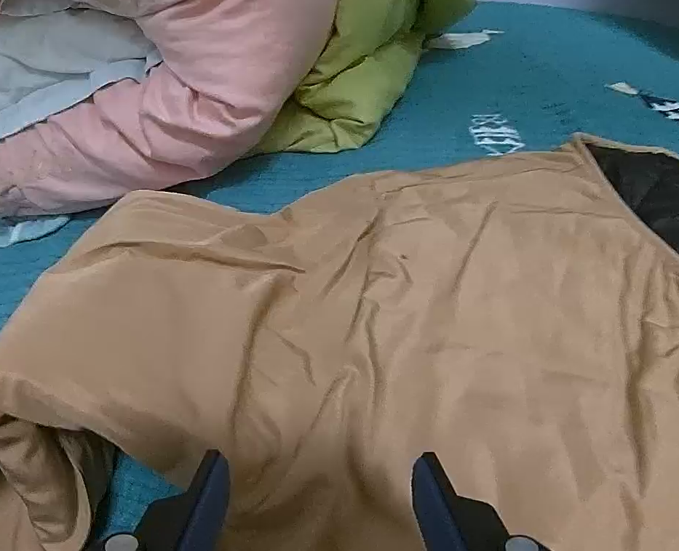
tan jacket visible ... yes
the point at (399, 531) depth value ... 136 mm
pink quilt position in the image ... (186, 22)
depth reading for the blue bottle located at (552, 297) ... blue bottle not found
